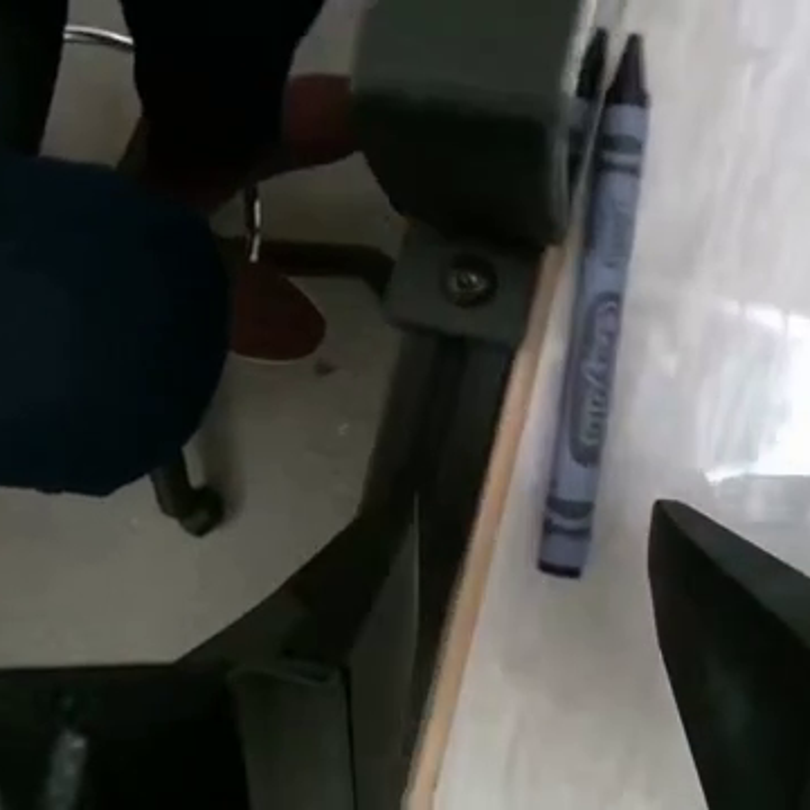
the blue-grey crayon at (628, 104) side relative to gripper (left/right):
Right
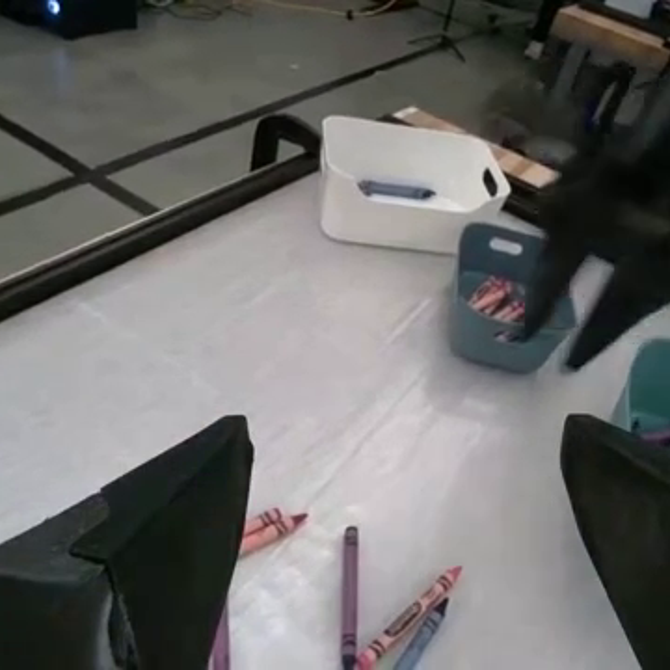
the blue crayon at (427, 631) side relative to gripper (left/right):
Right
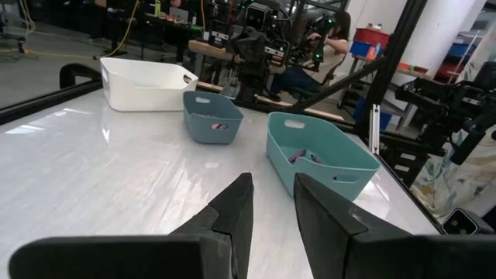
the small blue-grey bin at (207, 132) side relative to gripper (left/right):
Left
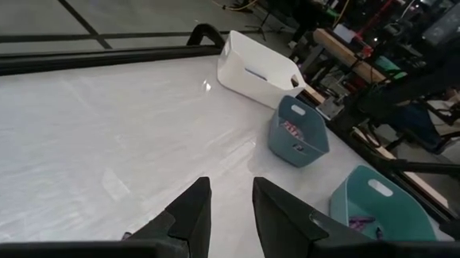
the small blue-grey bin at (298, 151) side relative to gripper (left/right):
Right
